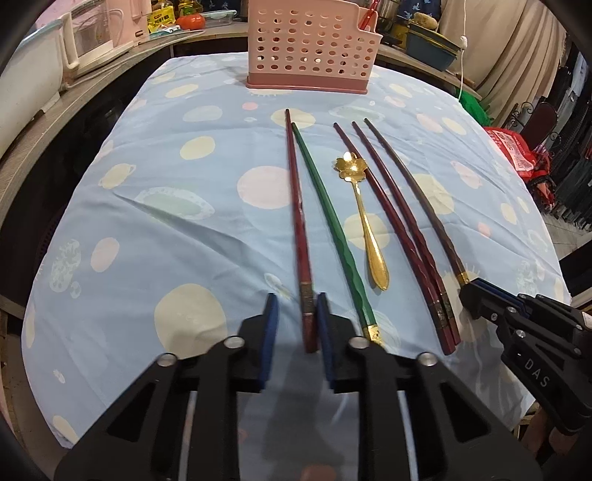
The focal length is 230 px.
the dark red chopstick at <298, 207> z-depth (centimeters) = 16.0
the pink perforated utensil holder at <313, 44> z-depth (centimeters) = 21.4
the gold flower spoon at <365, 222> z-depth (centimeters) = 16.1
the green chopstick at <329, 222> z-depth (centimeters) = 15.7
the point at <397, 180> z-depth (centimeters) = 18.9
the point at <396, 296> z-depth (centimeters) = 13.4
